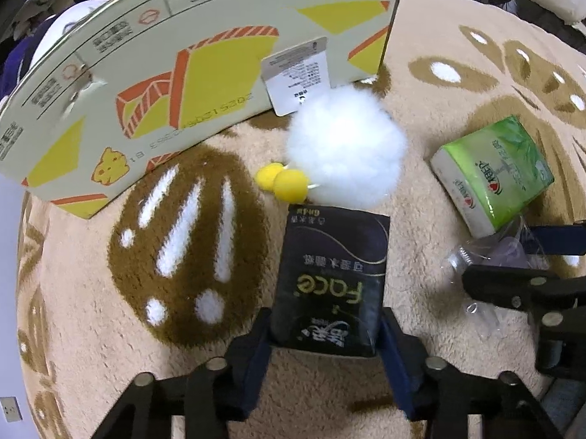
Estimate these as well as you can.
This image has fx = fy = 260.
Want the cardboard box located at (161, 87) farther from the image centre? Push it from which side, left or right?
right
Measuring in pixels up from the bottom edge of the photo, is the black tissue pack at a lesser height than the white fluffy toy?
yes
